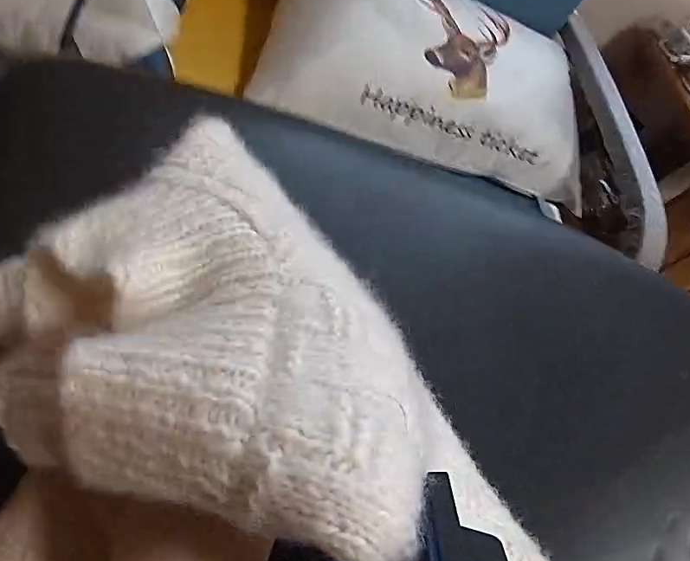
<question>Let me know how far beyond the spot at x=52, y=111 the spot at x=288, y=147 sits along the viewing direction.
(1) 2.6 in (2) 0.7 in (3) 1.3 in (4) 0.3 in</question>
<answer>1</answer>
<question>Let me know how far beyond the spot at x=285, y=441 the spot at x=52, y=85 sits along the viewing direction.
(1) 14.6 in (2) 3.9 in (3) 2.0 in (4) 7.6 in</question>
<answer>4</answer>
<question>Let me know how far beyond the spot at x=286, y=466 the spot at x=665, y=511 sits along the viewing direction.
(1) 16.4 in (2) 10.7 in</question>
<answer>2</answer>
<question>depth from camera for the spot at x=531, y=411
(1) 3.9 in (2) 13.3 in (3) 24.5 in (4) 7.2 in</question>
<answer>2</answer>
